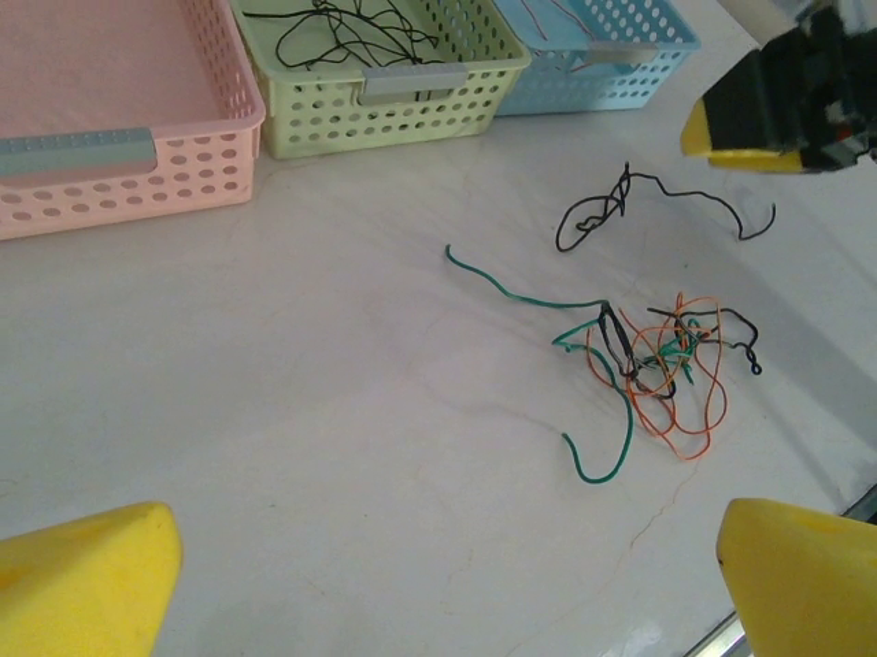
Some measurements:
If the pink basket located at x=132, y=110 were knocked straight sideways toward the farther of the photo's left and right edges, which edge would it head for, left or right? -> Right.
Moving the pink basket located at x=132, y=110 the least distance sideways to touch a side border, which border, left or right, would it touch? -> Left.
